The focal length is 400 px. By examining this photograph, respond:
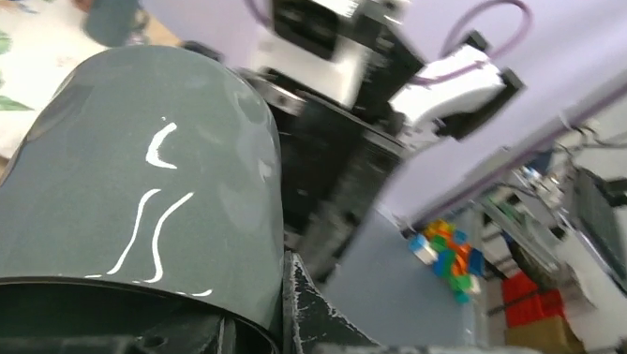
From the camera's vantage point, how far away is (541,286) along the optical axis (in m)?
1.783

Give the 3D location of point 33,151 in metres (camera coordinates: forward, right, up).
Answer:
(0.099, -0.072, 0.007)

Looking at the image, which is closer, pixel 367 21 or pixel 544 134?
pixel 367 21

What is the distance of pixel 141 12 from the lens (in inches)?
34.48

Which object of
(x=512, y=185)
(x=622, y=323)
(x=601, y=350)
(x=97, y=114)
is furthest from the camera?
(x=622, y=323)

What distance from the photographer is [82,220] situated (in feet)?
0.262

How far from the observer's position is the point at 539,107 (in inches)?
32.00

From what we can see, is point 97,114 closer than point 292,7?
Yes

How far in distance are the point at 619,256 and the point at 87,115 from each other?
859 mm

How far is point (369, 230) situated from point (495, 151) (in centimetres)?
31.7

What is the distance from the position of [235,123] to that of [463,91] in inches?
15.13

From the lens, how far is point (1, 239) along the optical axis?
0.254 feet

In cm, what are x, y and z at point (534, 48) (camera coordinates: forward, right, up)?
(76.2, 40.1, 23.4)

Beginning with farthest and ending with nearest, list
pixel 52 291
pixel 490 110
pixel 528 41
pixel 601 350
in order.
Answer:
pixel 601 350 → pixel 528 41 → pixel 490 110 → pixel 52 291

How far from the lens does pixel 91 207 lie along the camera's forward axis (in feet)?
0.270

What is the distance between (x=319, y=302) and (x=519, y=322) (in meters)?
2.989

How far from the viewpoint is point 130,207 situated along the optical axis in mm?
85

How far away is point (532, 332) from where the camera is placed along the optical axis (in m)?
2.503

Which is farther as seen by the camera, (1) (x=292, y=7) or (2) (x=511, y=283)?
(2) (x=511, y=283)

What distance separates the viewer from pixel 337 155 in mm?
209

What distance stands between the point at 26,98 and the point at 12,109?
30 millimetres

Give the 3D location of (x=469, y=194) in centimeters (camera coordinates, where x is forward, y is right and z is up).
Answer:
(90.4, 34.0, -3.9)

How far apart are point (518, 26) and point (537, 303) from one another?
2414 mm
